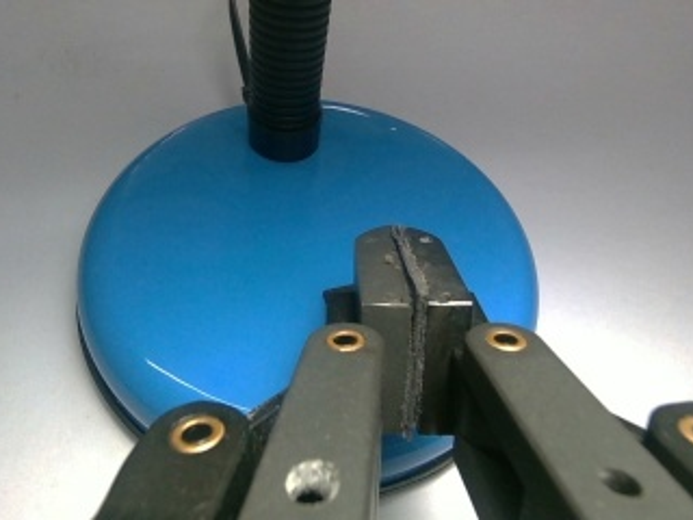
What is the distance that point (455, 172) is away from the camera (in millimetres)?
164

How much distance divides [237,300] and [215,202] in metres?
0.035

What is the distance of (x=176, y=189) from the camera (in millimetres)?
144

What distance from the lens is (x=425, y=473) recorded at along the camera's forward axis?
0.122 m

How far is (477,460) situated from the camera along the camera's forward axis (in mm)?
72

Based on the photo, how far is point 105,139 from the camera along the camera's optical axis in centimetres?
18.9

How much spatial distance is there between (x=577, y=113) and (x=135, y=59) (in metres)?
0.225

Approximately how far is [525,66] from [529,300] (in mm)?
188

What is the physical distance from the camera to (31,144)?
7.21 inches

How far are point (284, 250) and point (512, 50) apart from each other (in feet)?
0.730

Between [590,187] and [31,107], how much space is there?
0.799 feet

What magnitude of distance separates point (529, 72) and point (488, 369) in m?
0.249

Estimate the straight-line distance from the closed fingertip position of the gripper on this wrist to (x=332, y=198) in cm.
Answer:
4.5

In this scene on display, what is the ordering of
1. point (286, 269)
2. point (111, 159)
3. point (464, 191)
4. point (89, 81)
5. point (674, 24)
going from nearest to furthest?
point (286, 269) → point (464, 191) → point (111, 159) → point (89, 81) → point (674, 24)

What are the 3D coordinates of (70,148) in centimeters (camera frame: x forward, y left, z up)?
(18.4, 10.9, 4.4)

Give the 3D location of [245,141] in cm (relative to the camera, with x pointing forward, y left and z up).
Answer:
(16.0, 3.4, 4.0)

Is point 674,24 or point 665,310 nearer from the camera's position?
point 665,310

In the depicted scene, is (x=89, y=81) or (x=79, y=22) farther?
(x=79, y=22)

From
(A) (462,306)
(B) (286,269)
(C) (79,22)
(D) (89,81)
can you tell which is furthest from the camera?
(C) (79,22)

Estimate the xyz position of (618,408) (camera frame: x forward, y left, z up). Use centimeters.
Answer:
(14.3, -8.3, -4.5)

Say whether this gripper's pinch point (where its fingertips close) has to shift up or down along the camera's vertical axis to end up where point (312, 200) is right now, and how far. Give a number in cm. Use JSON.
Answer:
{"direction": "up", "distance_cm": 2.1}

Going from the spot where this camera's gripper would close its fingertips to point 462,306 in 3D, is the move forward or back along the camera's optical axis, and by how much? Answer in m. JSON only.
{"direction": "back", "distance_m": 0.031}

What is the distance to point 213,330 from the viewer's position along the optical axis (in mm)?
118

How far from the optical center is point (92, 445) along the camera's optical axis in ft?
0.390

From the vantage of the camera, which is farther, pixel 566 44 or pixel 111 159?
pixel 566 44

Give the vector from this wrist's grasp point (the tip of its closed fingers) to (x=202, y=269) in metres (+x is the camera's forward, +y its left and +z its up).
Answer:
(0.016, 0.049, -0.001)

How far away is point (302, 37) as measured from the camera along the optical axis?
5.06 inches
